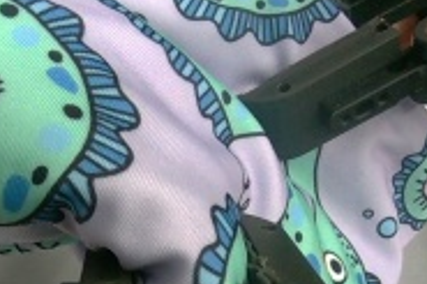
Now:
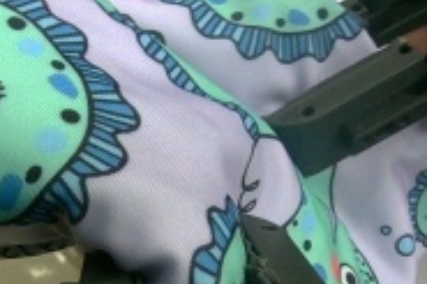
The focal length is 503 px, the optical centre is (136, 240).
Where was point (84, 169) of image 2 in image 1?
moved
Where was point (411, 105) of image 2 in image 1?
moved
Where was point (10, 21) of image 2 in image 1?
moved
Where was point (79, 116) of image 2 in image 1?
moved
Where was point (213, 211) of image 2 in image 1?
moved
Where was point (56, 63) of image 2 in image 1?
moved
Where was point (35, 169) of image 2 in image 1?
moved
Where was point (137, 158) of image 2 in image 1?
moved
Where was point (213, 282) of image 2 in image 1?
moved
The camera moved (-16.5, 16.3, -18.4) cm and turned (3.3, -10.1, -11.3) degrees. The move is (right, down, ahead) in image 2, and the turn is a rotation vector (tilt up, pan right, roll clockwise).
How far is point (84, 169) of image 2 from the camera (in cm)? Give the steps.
In image 1: it moved, so can't triangulate
Depth ≈ 7.1 cm
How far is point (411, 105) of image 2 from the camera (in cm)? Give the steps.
In image 1: it moved, so can't triangulate
Depth ≈ 12.4 cm
